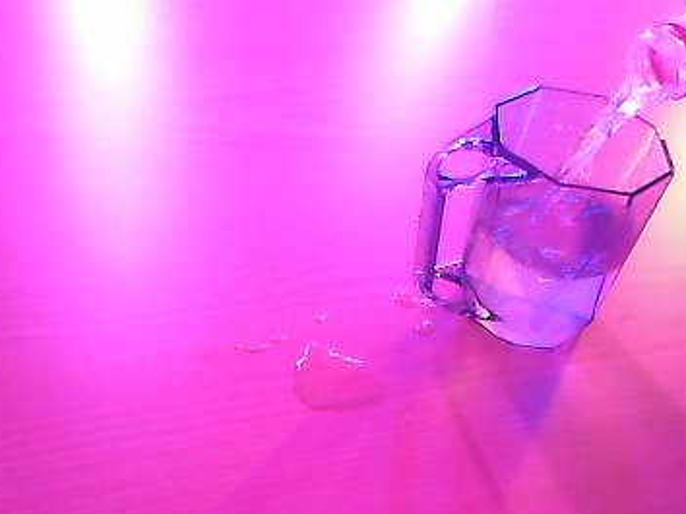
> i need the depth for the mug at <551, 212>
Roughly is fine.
354 millimeters
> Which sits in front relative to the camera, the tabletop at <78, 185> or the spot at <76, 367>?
The spot at <76, 367>
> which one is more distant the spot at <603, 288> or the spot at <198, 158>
The spot at <198, 158>
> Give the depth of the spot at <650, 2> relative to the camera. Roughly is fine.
748 millimeters
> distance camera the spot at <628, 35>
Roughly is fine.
691 millimeters
